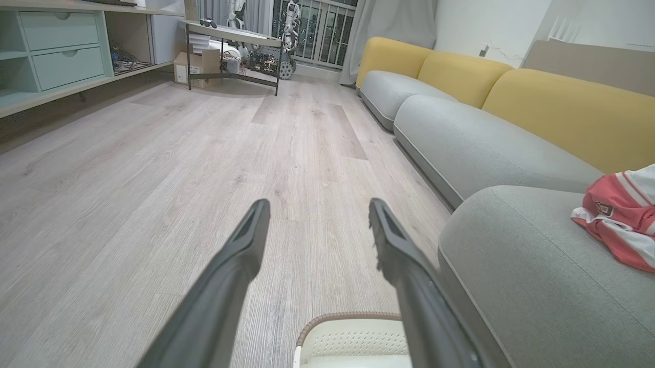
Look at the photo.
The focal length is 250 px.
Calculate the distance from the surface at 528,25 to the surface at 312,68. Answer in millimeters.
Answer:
That's roughly 2518 mm.
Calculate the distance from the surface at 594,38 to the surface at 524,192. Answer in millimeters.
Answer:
That's roughly 2002 mm.
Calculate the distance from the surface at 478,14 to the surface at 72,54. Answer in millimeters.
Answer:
That's roughly 3221 mm.
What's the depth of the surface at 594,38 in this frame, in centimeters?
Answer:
161.9 cm.
